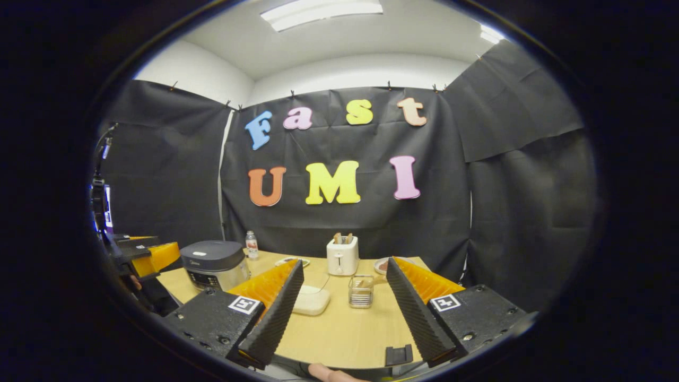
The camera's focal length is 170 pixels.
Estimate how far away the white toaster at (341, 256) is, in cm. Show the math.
Actual size ~ 13.3 cm
Opposite edges: (327, 257), (358, 255)
Apparent size = sqrt((358 - 327)**2 + (257 - 255)**2) = 31 px
Depth = focal length * actual size / apparent size = 170 * 13.3 / 31 = 72.9 cm
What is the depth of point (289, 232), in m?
1.050
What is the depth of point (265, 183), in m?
1.114
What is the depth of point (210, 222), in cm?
95.3
